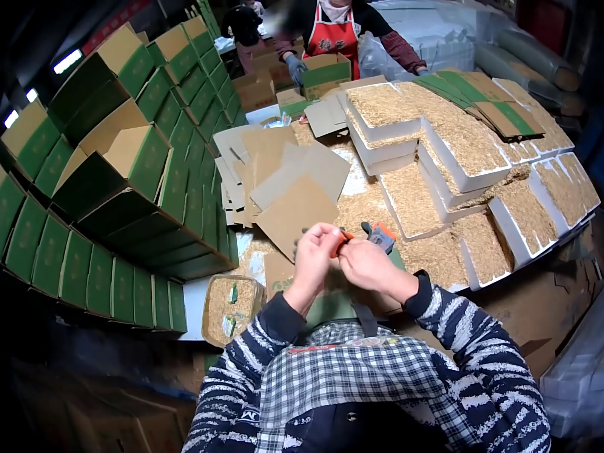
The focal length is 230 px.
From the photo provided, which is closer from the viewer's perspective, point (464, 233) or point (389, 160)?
point (464, 233)

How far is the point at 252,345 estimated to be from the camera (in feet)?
1.097

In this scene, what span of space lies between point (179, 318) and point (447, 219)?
3.224ft

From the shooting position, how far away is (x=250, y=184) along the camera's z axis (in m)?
0.719

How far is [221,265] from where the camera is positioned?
0.747m

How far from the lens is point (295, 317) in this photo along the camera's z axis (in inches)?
14.39

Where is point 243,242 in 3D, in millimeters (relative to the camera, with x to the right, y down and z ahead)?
(-222, 60, 856)

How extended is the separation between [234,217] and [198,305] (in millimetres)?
372

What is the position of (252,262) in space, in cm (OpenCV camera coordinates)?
(-17.4, 12.8, 80.2)

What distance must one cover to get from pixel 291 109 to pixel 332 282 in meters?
0.869

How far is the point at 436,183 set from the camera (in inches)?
23.52

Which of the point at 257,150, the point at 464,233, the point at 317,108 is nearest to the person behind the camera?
the point at 464,233

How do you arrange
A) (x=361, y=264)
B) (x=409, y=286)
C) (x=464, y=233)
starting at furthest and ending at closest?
(x=464, y=233) → (x=361, y=264) → (x=409, y=286)

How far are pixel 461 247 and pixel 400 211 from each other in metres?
0.235

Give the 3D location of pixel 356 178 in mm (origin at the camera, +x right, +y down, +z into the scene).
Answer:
(209, -185, 869)

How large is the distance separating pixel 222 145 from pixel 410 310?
0.806 metres

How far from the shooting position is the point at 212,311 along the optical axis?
0.688m

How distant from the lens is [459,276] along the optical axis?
0.607m

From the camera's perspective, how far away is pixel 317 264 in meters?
0.363

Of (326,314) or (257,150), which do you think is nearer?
(326,314)

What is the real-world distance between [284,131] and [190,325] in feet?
2.768

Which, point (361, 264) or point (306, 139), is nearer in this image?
point (361, 264)

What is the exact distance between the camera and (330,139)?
908 mm
